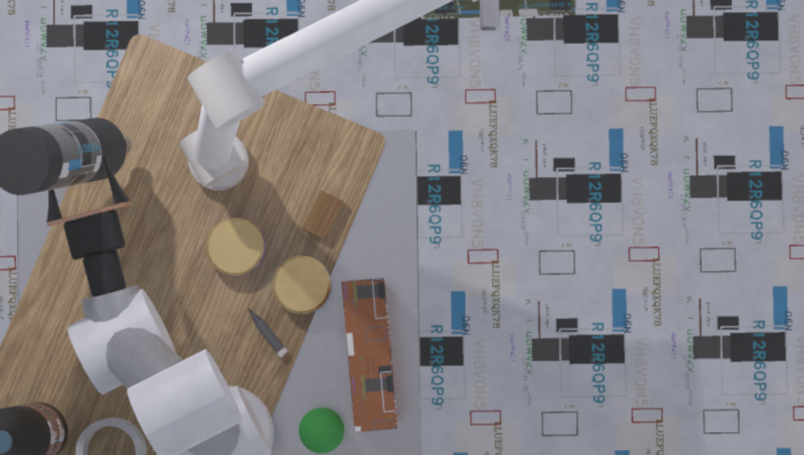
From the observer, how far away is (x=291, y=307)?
3.15 meters

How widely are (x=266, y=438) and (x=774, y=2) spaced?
4.371 ft

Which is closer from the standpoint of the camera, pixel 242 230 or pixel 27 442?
pixel 27 442

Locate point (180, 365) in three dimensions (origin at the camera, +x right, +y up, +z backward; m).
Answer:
(-0.286, -0.178, -2.800)

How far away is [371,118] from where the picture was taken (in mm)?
3860

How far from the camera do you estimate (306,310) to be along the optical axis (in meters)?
3.15

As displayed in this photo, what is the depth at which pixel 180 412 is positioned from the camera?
2.77m

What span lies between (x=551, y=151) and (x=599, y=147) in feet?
0.28

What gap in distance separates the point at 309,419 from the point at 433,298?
0.76 m

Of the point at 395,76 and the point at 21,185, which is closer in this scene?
the point at 21,185

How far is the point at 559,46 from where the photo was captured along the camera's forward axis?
3.87 metres

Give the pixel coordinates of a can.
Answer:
(235, 246)

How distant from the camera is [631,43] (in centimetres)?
386.7

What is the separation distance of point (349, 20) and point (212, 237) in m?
0.65

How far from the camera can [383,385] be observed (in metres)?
2.89

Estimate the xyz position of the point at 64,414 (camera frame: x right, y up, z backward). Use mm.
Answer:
(-495, -275, -3179)

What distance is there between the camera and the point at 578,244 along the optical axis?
3.85 meters

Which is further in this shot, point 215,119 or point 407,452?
point 407,452

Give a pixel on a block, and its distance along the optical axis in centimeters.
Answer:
(322, 214), 317.4 centimeters
